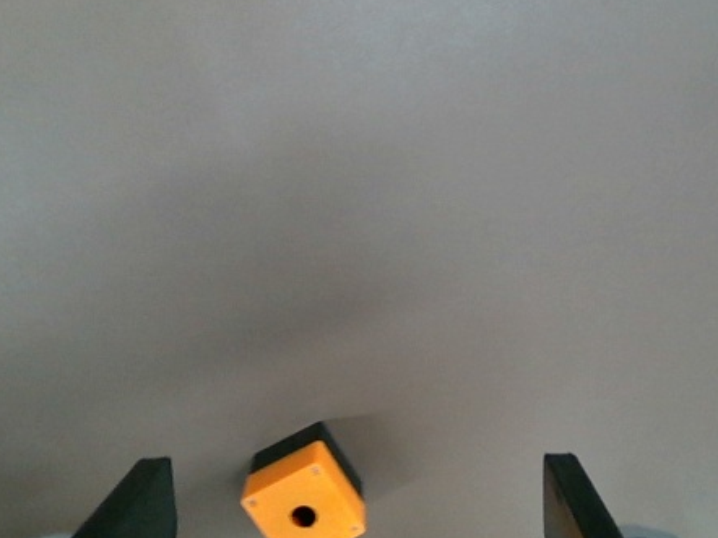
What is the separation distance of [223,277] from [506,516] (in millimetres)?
345

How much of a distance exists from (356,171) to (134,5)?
0.666 feet

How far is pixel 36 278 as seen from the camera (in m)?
0.52

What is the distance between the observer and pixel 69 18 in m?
0.46

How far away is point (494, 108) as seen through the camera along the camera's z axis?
0.48 meters

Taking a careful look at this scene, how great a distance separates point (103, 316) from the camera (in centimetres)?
53.4

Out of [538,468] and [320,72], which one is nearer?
[320,72]

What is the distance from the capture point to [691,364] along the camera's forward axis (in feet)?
1.81

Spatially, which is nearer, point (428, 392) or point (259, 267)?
point (259, 267)

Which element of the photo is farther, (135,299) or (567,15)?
(135,299)

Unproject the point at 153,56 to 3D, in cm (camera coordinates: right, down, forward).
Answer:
(-15.3, -15.9, 47.0)

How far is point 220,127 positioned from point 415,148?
0.498ft

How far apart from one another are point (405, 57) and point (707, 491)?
0.50 m

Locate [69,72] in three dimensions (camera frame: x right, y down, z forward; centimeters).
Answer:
(-21.6, -14.7, 47.4)

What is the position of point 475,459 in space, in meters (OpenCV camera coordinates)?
(0.107, 0.173, 0.578)

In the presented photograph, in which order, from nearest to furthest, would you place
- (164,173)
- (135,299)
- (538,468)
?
(164,173)
(135,299)
(538,468)

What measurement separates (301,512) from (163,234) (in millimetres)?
254

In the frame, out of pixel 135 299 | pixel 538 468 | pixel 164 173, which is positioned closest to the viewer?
pixel 164 173

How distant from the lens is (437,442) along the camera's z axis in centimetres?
57.2

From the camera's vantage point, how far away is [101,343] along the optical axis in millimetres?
541

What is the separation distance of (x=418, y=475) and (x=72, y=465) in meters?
0.31

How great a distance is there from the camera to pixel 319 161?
49.5 cm

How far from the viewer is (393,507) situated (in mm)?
593
